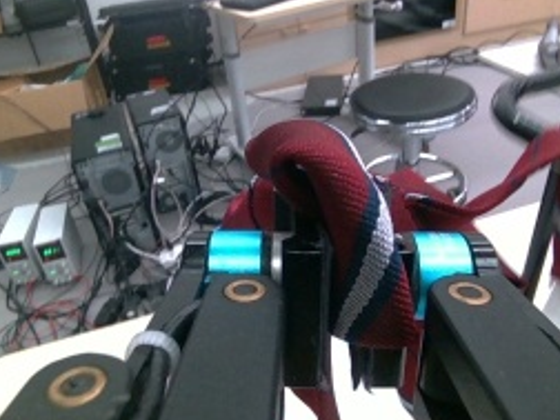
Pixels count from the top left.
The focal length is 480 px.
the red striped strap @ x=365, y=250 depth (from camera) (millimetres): 80
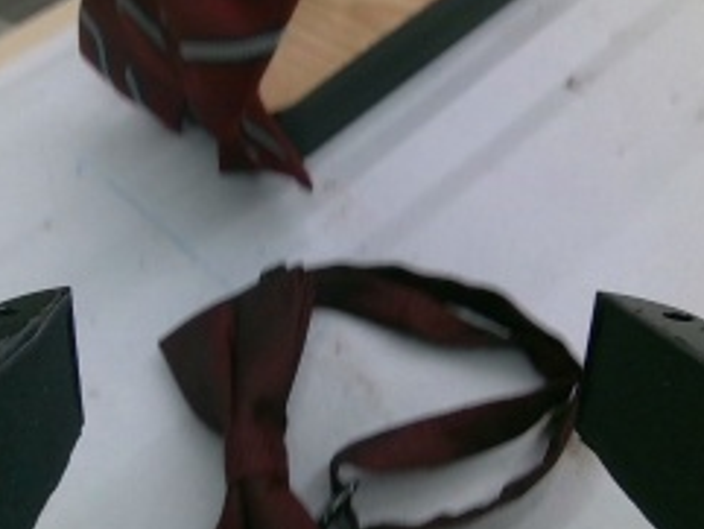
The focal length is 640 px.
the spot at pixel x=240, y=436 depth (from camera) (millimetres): 180
